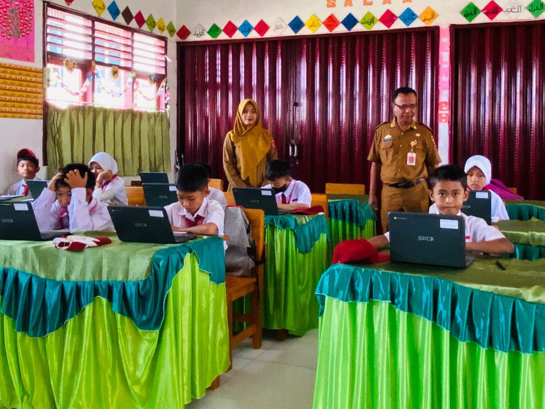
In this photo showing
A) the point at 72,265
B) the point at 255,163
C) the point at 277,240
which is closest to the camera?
the point at 72,265

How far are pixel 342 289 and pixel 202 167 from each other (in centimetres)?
130

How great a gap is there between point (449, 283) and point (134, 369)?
137cm

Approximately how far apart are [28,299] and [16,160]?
3359mm

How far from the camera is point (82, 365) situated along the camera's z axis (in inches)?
101

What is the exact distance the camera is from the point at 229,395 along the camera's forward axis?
303cm

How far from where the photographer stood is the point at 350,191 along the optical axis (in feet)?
19.4

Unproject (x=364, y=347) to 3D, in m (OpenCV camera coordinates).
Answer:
(0.34, 0.52, 2.19)

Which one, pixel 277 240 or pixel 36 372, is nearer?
pixel 36 372

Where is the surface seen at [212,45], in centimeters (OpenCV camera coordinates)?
(-78, -207, 752)

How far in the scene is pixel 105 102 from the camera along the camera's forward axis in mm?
6597

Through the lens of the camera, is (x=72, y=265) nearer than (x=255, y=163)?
Yes

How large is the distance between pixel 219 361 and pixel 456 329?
1.41 meters

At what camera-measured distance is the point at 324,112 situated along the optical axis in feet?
22.8

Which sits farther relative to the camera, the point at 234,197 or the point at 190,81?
the point at 190,81

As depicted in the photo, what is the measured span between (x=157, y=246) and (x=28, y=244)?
1.89ft

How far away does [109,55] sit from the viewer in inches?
261

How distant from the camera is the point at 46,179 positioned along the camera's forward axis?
5733mm

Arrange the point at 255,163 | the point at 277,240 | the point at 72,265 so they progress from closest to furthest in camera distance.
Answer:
the point at 72,265 → the point at 277,240 → the point at 255,163

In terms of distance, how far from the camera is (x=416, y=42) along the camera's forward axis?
252 inches

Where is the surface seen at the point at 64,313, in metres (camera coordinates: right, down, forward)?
(-0.88, 0.46, 2.60)

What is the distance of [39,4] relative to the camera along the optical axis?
18.8ft

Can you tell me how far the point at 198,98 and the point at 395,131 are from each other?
12.5 ft
